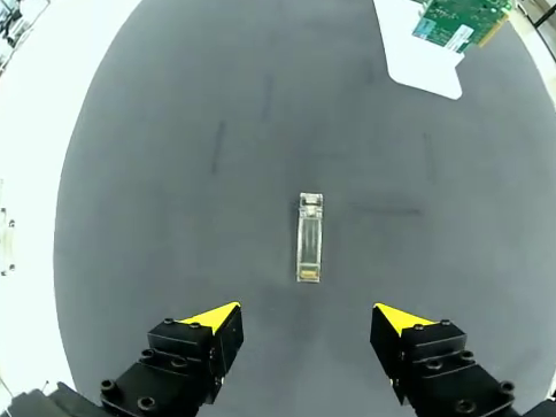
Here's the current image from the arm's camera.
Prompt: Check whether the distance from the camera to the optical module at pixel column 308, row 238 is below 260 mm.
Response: yes

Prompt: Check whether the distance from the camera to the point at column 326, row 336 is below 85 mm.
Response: no

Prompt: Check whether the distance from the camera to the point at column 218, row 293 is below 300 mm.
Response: yes

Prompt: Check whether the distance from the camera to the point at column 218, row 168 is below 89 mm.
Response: no

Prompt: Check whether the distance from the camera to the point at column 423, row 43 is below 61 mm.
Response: no

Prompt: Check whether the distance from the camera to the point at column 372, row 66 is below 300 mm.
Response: yes

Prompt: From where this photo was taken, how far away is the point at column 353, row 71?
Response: approx. 178 mm

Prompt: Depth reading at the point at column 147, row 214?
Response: approx. 165 mm

